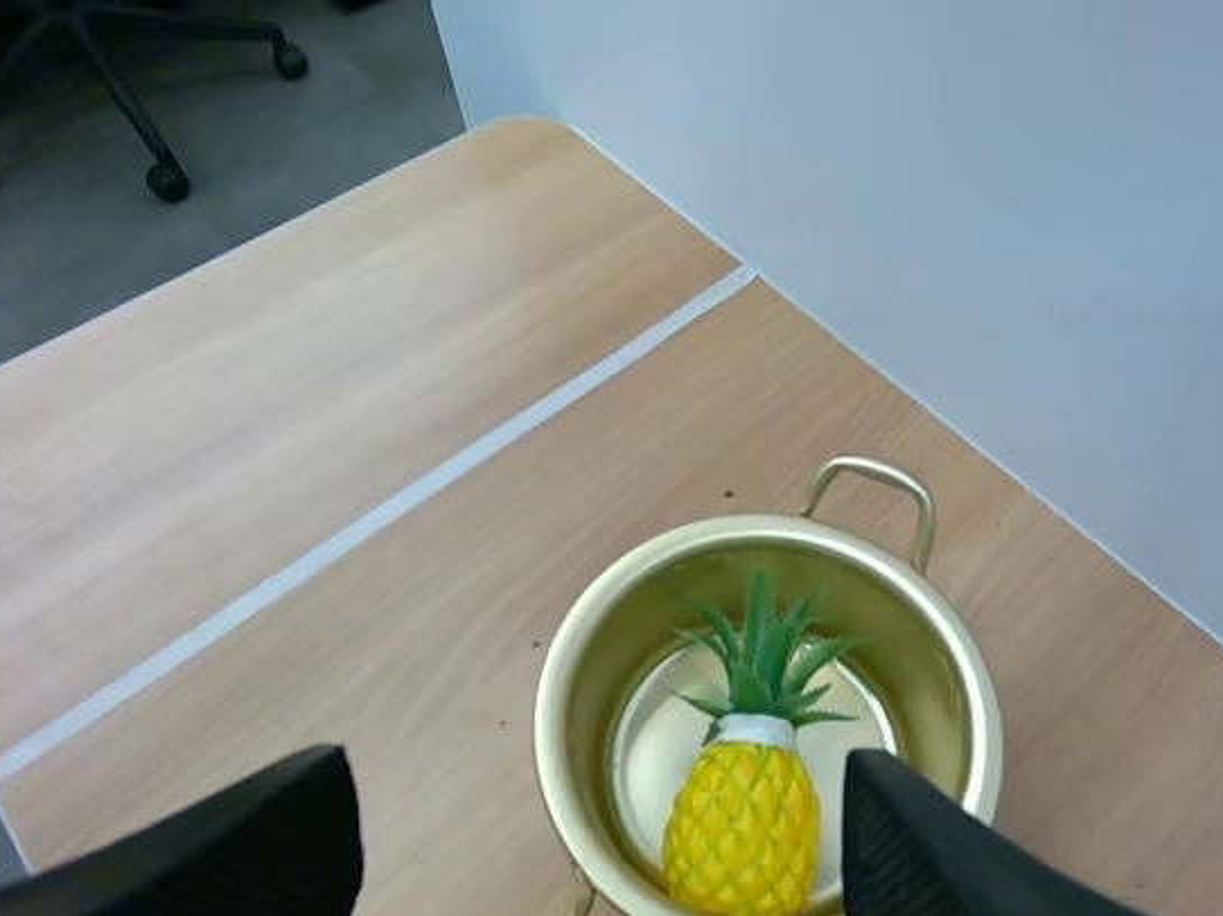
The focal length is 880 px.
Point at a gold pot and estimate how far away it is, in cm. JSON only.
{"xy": [614, 741], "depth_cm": 36.2}
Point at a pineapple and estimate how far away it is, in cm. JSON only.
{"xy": [741, 842], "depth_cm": 30.1}
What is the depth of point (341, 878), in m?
0.11
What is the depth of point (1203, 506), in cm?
36.1
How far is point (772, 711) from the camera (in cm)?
33.3
